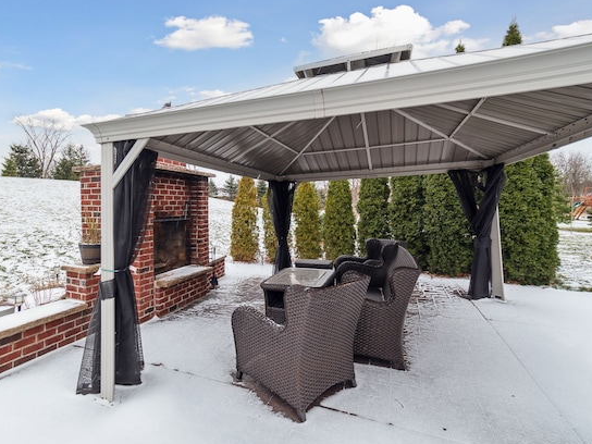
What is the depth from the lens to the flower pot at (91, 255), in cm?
337.5
